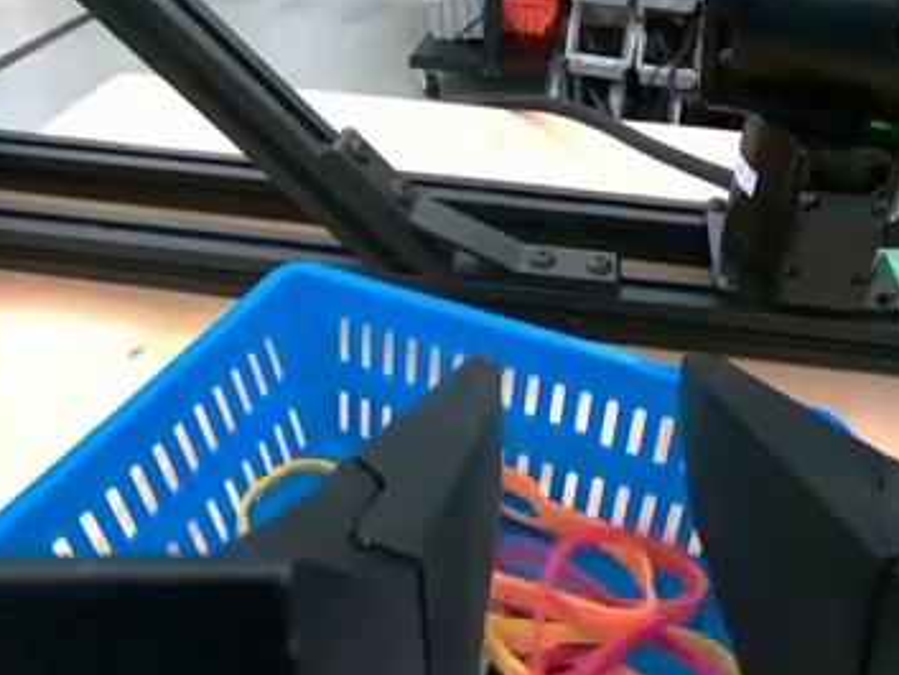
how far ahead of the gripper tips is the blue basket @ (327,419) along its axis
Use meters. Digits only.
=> 0.107
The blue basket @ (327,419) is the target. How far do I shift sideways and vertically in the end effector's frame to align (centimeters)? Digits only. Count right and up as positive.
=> [-6.3, -7.4]
